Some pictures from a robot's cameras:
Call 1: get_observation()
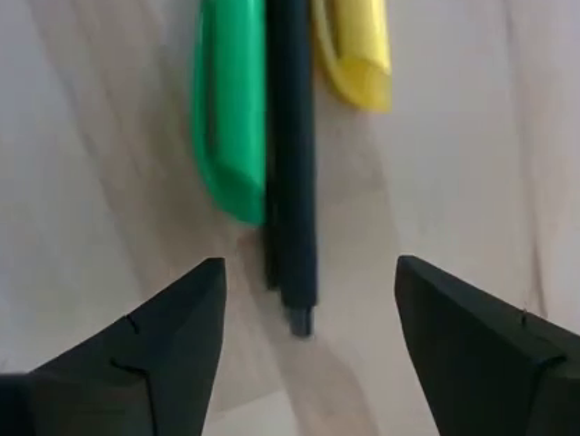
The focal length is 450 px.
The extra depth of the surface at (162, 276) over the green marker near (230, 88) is 0.8 in.
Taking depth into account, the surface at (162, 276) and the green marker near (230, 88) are 2.1 in apart.
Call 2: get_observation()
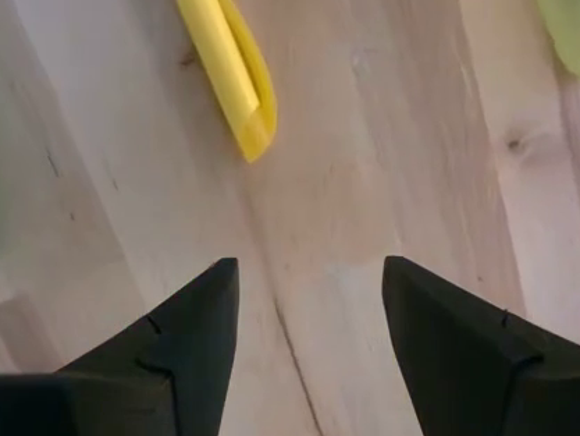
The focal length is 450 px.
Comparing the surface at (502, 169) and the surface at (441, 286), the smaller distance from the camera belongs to the surface at (441, 286).
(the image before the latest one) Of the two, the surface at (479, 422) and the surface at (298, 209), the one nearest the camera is the surface at (479, 422).
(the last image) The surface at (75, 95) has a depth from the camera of 5.1 in.
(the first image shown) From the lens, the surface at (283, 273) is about 4.7 in away.
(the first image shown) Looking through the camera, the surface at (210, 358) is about 3.5 in away.
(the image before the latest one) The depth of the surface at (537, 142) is 5.1 in.
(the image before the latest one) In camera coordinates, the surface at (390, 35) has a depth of 4.5 in.
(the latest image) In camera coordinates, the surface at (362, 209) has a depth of 6.3 in.
